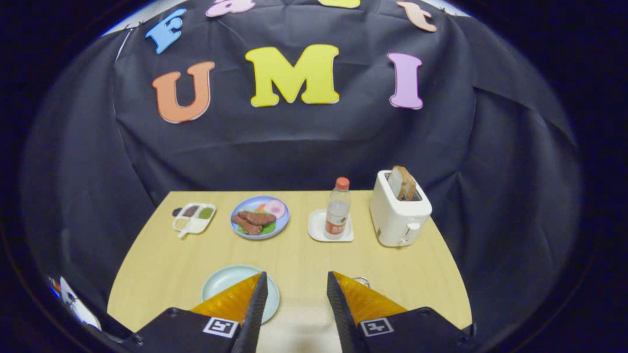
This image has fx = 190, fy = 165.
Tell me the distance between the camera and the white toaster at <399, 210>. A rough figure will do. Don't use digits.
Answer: Forty-four centimetres.
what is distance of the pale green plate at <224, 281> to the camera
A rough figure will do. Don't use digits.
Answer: Thirty-nine centimetres.
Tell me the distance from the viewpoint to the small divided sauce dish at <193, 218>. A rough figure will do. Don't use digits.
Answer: Fifty-nine centimetres.
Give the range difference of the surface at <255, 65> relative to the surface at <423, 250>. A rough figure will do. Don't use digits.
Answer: Nine centimetres.
